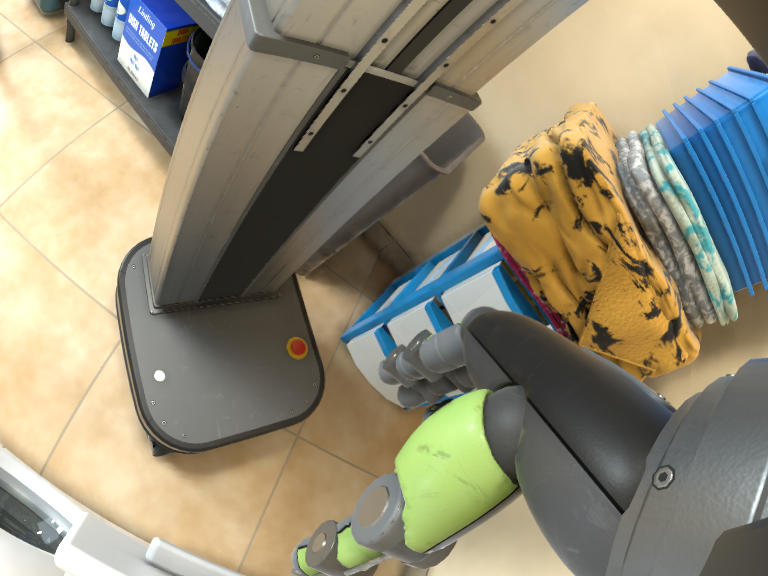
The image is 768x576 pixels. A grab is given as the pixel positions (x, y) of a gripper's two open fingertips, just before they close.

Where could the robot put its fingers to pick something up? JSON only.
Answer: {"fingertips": [[291, 335], [305, 359]]}

